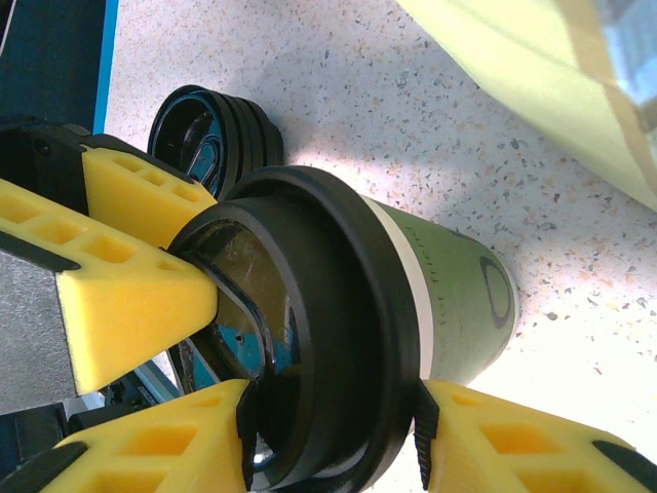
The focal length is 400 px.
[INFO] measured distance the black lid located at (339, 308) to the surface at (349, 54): 203 mm.
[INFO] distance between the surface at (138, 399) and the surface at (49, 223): 378 mm.
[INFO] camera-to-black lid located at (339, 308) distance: 81 mm.
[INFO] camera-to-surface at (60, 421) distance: 348 mm.
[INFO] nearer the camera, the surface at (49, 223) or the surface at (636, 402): The surface at (49, 223).
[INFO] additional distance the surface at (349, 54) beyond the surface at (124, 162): 90 mm.
